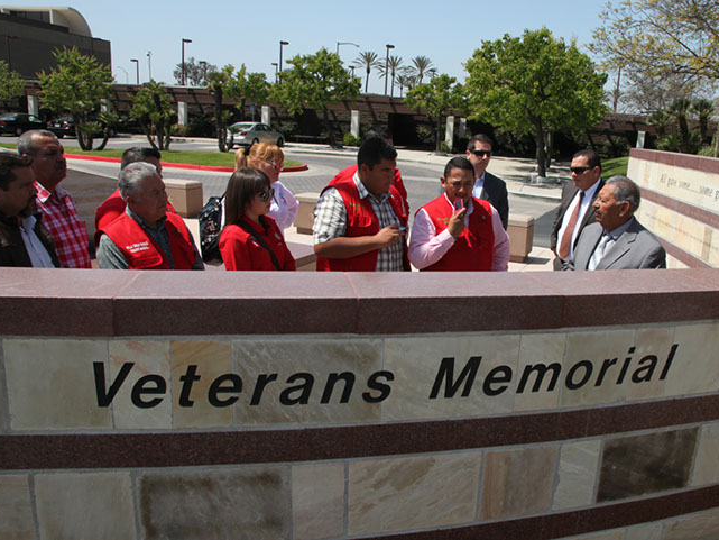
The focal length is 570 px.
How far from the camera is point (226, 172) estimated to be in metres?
21.7

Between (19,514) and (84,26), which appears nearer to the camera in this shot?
(19,514)

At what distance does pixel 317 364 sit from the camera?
2.33m

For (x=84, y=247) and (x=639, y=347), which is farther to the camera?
(x=84, y=247)

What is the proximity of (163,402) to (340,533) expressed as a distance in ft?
3.19

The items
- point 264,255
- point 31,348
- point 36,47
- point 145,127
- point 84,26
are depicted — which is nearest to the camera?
point 31,348

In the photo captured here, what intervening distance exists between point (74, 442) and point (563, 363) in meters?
2.08

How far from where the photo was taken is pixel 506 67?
2439 centimetres

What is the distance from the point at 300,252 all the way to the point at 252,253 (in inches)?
124

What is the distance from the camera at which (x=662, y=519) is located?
117 inches

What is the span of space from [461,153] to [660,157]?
33.4 m

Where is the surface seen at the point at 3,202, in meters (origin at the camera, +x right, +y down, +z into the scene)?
(-1.74, -0.33, 2.81)

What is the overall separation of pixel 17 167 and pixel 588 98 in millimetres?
24976

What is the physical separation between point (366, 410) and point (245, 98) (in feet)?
143

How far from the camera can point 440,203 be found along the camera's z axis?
383 cm

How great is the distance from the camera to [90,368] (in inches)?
85.7

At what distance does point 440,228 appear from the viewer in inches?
148

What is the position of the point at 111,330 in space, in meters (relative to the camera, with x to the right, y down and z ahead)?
(-0.93, 0.23, 2.14)

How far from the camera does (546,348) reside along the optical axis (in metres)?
2.55

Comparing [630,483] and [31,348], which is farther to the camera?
[630,483]

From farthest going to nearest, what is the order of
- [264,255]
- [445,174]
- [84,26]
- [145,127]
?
[84,26] → [145,127] → [445,174] → [264,255]

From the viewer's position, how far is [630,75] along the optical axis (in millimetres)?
21637

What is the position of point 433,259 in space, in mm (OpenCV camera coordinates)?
(468, -64, 3606)
